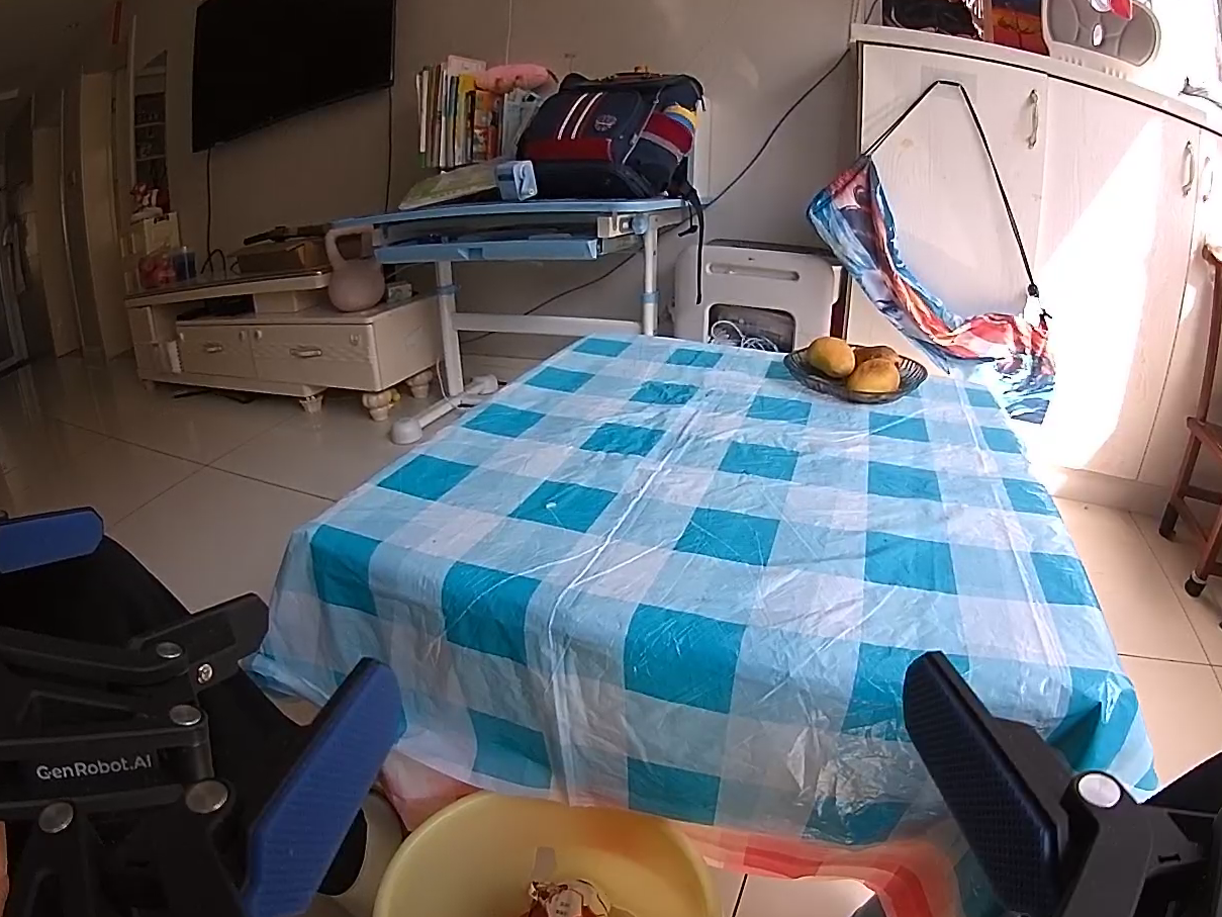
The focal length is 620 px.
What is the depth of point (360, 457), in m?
1.45
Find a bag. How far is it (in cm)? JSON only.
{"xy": [615, 139], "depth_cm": 103.8}
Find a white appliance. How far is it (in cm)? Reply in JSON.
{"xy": [750, 294], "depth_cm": 130.0}
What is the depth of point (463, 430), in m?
0.51
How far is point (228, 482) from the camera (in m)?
1.33
